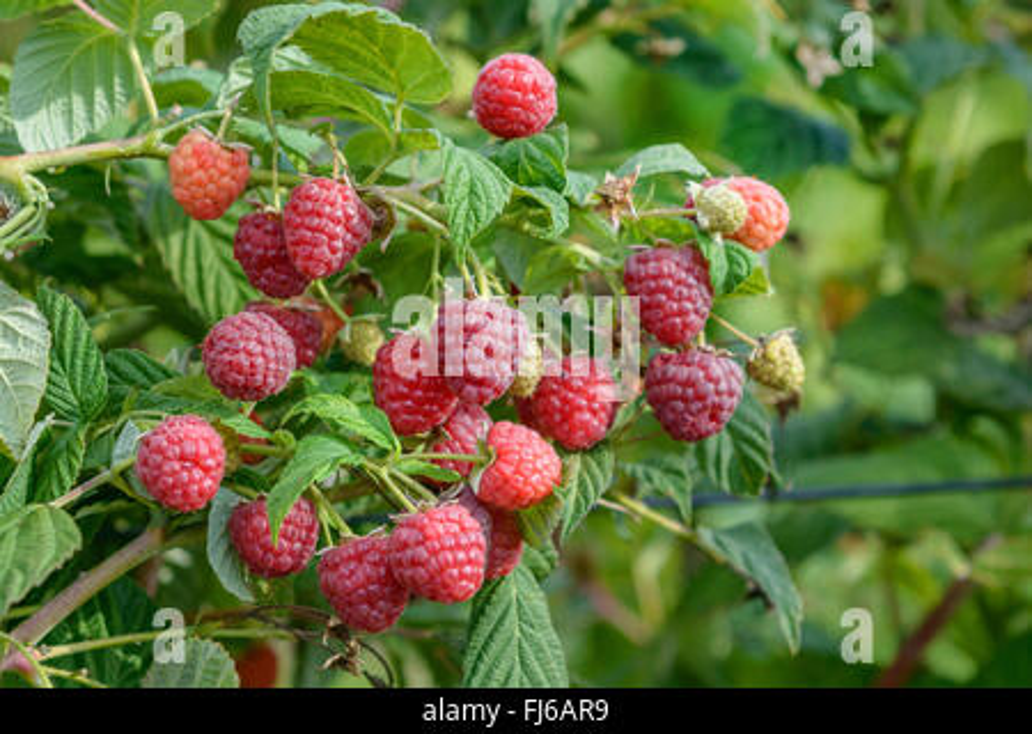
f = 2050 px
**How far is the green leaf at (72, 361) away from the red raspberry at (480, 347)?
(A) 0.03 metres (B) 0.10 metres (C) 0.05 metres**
(B) 0.10 metres

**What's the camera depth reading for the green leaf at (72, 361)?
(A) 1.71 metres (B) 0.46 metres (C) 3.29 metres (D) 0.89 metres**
(B) 0.46 metres

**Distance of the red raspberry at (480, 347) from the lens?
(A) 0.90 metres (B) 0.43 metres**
(B) 0.43 metres

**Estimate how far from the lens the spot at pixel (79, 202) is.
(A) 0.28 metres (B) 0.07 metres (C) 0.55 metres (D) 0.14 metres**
(C) 0.55 metres

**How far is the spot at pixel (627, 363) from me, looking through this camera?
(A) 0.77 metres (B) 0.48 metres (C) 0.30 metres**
(B) 0.48 metres

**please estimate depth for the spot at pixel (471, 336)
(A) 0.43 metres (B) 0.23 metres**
(A) 0.43 metres

